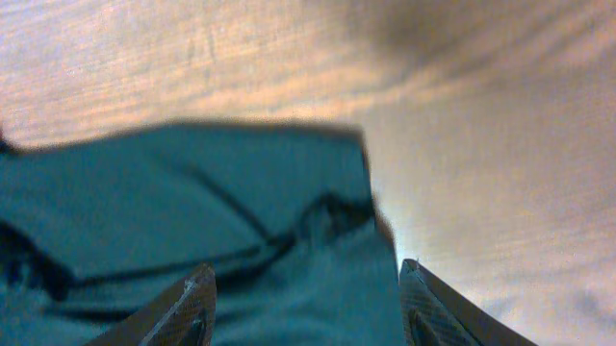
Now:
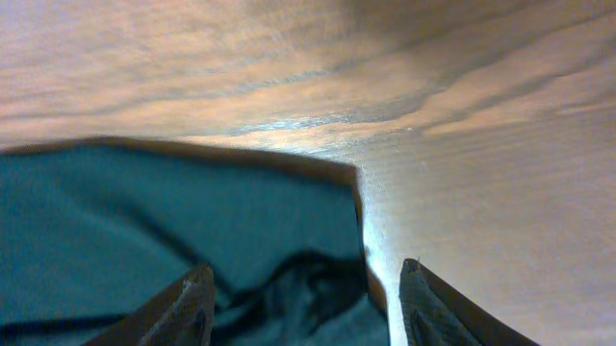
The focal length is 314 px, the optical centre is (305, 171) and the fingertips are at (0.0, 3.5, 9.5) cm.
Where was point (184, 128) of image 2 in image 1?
[238, 109]
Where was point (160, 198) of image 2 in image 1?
[219, 163]
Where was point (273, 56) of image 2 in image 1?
[300, 54]
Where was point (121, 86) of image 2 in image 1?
[194, 83]
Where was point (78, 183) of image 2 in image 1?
[161, 156]
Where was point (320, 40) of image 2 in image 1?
[332, 40]
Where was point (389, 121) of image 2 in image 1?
[383, 92]
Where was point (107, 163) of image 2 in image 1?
[182, 139]
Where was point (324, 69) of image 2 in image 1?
[335, 60]
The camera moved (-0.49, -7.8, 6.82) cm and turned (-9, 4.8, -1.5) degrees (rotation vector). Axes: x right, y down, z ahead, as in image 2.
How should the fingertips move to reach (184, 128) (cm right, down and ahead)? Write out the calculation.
In image 1: (238, 109)
Lens distortion: small
Without the rotation = (238, 109) rotated by (9, -4.8, 1.5) degrees = (209, 51)
Shift in y = 51 − 128 = -77 px
Pixels from centre = 51 − 171 = -120 px
Depth = (focal length × move down − pixels from centre × move ahead) / shift = (314 × (-7.8) − (-120) × 6.82) / (-77) = (-2449.2 − (-818.4)) / (-77) = -1630.8 / (-77) = 21.2 cm
Right of the camera = (x − centre x) × depth / focal length = (184 − 305) × 21.2 / 314 = -8.2 cm
Down from the camera = (y − centre y) × depth / focal length = (128 − 171) × 21.2 / 314 = -2.9 cm
From the fingertips = (right, down, depth) − fingertips = (-8.2, -2.9, 21.2) − (0.0, 3.5, 9.5) = (-8.2, -6.4, 11.7) cm
Between the fingers? no
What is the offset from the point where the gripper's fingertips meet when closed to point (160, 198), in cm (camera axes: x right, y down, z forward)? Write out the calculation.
In image 1: (219, 163)
Lens distortion: small
Without the rotation = (219, 163) rotated by (9, -4.8, 1.5) degrees = (189, 109)
Shift in y = 109 − 198 = -89 px
Pixels from centre = 109 − 171 = -62 px
Depth = (focal length × move down − pixels from centre × move ahead) / shift = (314 × (-7.8) − (-62) × 6.82) / (-89) = (-2449.2 − (-422.84)) / (-89) = -2026.36 / (-89) = 22.8 cm
Right of the camera = (x − centre x) × depth / focal length = (160 − 305) × 22.8 / 314 = -10.5 cm
Down from the camera = (y − centre y) × depth / focal length = (198 − 171) × 22.8 / 314 = 2.0 cm
From the fingertips = (right, down, depth) − fingertips = (-10.5, 2.0, 22.8) − (0.0, 3.5, 9.5) = (-10.5, -1.5, 13.3) cm
Between the fingers? no
